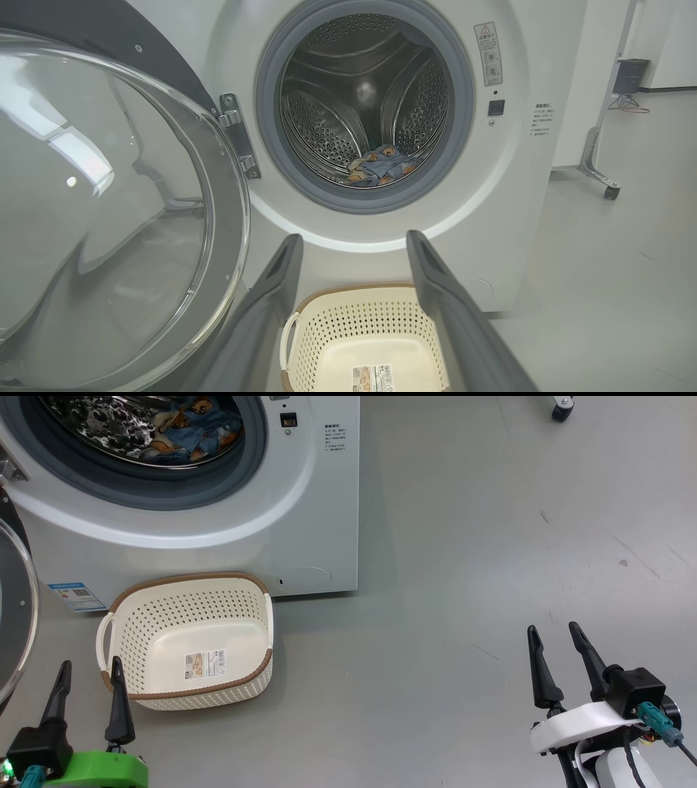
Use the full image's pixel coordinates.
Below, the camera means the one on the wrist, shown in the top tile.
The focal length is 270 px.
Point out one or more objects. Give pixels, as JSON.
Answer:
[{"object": "drum", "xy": [349, 97]}, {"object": "clothes", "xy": [381, 165]}, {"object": "washing machine door", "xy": [109, 206]}, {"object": "grey gasket", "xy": [462, 137]}]

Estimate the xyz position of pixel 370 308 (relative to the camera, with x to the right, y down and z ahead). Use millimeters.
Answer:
(41, 198, 521)

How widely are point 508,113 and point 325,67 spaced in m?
0.272

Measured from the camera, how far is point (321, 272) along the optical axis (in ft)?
1.735

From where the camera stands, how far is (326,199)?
1.587 feet

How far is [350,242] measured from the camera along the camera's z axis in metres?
0.513

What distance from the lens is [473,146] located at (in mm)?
411

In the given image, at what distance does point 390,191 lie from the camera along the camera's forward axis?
474 mm

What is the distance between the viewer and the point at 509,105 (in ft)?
1.228

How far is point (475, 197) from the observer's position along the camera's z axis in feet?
1.467

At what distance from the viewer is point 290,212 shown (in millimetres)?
495

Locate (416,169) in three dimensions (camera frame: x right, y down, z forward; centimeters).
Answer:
(11.3, -6.5, 44.8)

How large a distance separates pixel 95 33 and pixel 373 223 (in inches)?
17.16
